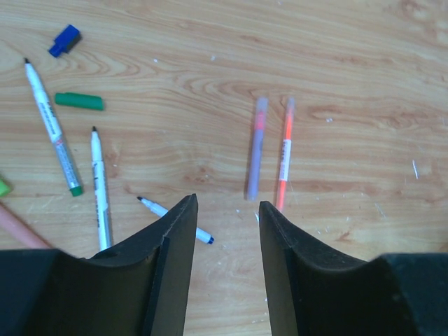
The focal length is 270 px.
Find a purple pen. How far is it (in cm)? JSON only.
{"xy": [257, 147], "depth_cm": 30.5}
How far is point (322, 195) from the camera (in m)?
0.335
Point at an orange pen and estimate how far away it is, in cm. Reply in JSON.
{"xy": [283, 155], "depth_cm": 31.8}
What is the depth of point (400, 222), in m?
0.368
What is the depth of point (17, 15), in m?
0.255
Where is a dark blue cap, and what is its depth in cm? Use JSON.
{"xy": [65, 39], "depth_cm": 25.4}
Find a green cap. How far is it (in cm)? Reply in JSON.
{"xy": [79, 101], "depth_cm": 25.5}
